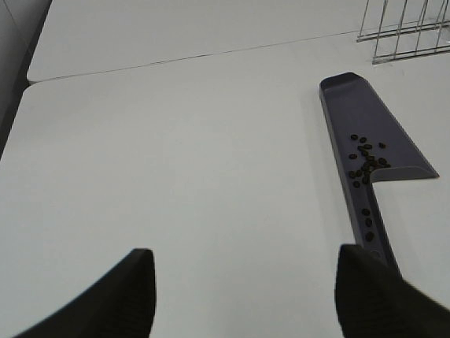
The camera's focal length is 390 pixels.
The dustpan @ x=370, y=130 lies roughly 0.448 meters from the fingertips.
